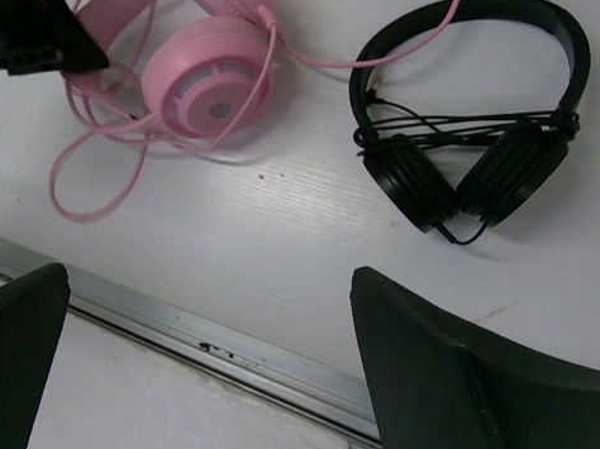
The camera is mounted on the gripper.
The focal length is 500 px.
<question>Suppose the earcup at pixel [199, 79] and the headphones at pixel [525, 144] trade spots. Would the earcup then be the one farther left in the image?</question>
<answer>no</answer>
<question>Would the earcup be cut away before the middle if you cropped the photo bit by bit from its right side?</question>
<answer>no</answer>
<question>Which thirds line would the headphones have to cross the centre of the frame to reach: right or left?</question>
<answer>left</answer>
